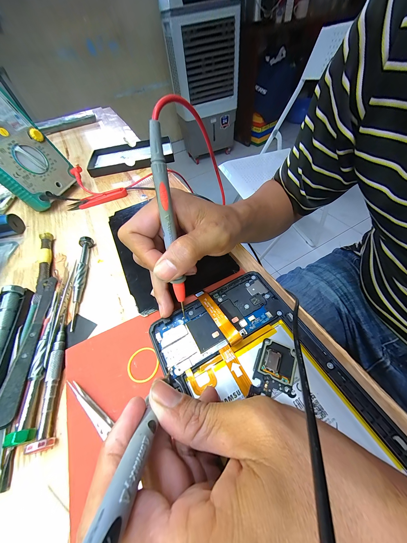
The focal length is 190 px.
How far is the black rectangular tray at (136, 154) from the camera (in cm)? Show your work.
Opposite edges: (87, 165), (172, 149)
Real size ≈ 19.2 cm
Size in the image = sqrt((172 - 87)^2 + (165 - 149)^2) = 86 px
Depth = focal length * real size / size in the image = 190 * 19.2 / 86 = 42.4 cm
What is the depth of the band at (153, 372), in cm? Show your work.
Opposite edges: (143, 347), (142, 383)
Real size ≈ 3.1 cm
Size in the image = sqrt((143 - 142)^2 + (383 - 347)^2) = 36 px
Depth = focal length * real size / size in the image = 190 * 3.1 / 36 = 16.4 cm
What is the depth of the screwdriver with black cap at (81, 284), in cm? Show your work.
Opposite edges: (86, 236), (73, 331)
Real size ≈ 11.6 cm
Size in the image = sqrt((86 - 73)^2 + (331 - 236)^2) = 96 px
Depth = focal length * real size / size in the image = 190 * 11.6 / 96 = 23.0 cm
